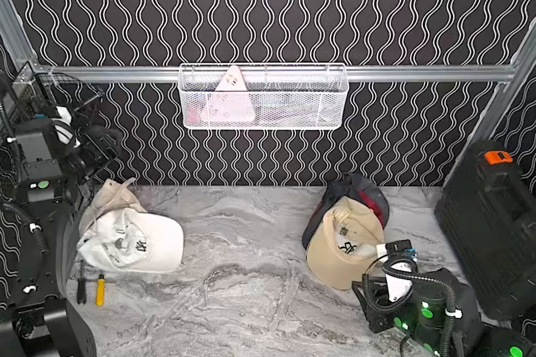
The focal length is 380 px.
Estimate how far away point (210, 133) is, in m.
1.128
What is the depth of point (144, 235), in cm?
105.9
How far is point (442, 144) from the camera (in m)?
1.147
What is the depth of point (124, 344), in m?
0.912
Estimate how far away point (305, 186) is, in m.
1.267
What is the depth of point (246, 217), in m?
1.156
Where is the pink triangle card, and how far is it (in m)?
(220, 107), 0.893 m
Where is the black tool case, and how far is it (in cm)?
(489, 213), 89.1 cm
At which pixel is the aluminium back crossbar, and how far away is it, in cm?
(43, 73), 92.9 cm
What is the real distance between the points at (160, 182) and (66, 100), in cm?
36.6
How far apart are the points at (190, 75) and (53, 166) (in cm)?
45.2
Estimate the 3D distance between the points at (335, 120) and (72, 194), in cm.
62.2
